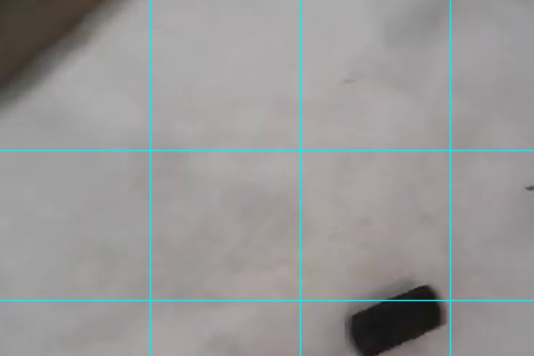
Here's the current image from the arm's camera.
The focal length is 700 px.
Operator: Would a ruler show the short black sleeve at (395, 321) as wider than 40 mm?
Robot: no
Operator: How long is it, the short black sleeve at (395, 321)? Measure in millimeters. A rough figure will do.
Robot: 39
